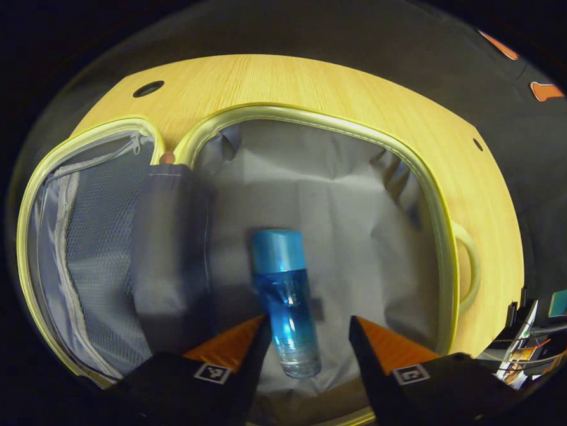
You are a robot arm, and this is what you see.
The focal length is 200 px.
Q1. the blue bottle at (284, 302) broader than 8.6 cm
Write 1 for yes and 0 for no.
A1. 0

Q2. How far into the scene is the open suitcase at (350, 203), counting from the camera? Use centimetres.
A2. 21.1 cm

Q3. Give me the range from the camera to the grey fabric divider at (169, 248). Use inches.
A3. 3.7 in

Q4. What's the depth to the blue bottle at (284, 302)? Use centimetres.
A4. 13.8 cm

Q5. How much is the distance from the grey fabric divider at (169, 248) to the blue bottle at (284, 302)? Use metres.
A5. 0.089 m

